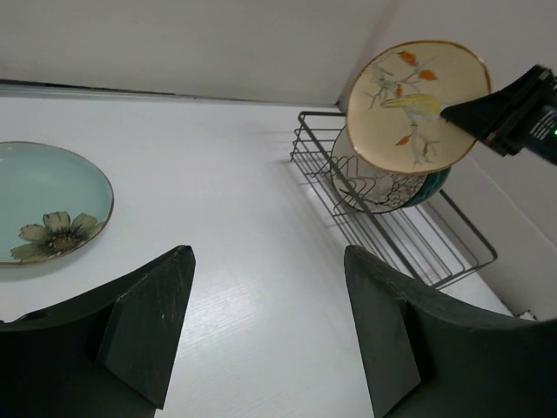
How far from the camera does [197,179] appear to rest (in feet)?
1.919

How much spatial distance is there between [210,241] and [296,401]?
249mm

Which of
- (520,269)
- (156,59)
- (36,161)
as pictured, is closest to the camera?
(36,161)

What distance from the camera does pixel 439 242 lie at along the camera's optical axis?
77.9cm

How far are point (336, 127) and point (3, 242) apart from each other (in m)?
0.757

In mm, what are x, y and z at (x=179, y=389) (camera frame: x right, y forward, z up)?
(-113, 377, -196)

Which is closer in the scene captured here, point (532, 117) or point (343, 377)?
point (532, 117)

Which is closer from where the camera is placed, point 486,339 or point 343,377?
point 486,339

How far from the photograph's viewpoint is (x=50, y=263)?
40.1cm

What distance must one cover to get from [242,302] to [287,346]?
0.086 metres

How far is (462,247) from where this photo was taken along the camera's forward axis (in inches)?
32.21

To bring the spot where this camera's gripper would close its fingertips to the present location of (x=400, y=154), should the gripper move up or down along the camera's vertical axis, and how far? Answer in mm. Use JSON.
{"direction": "up", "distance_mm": 102}

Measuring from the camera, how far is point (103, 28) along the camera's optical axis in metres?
0.559

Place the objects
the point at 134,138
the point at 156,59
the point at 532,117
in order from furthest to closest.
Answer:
the point at 156,59
the point at 134,138
the point at 532,117

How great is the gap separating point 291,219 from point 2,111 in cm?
48.0

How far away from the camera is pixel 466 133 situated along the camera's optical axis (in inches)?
17.65

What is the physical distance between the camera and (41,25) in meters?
0.514

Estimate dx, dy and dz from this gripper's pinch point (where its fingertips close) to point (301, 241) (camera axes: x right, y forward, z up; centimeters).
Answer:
(4.2, 44.9, -3.2)

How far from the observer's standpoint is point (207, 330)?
1.415 feet

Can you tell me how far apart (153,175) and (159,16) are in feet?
0.936

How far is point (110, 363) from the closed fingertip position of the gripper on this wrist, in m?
0.081

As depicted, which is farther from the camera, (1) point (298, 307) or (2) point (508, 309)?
(2) point (508, 309)

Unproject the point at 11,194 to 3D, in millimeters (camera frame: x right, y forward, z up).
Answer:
(-341, 426, 25)

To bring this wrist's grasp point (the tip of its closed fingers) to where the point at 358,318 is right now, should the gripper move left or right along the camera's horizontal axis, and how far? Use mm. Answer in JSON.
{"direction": "right", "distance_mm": 34}

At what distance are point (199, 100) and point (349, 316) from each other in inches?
21.50

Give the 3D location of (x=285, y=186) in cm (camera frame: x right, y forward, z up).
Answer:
(0.8, 67.1, 5.3)

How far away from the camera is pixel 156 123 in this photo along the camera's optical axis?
0.630m
